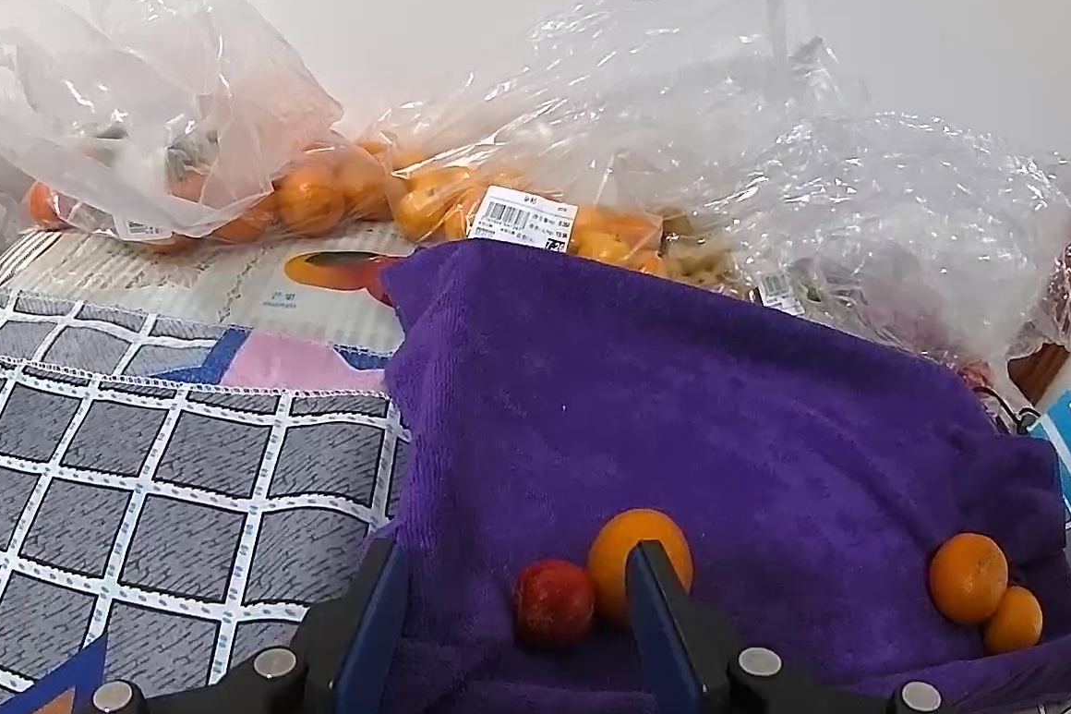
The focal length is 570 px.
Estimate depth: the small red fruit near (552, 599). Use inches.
About 5.6 inches from the camera.

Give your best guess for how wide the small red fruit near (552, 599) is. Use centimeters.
Around 2.2 centimeters across.

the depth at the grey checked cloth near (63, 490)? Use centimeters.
The grey checked cloth near (63, 490) sits about 14.7 centimeters away.

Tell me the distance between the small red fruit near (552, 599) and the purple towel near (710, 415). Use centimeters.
I'd say 14.1 centimeters.

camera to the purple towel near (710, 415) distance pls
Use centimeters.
Looks like 25.0 centimeters.

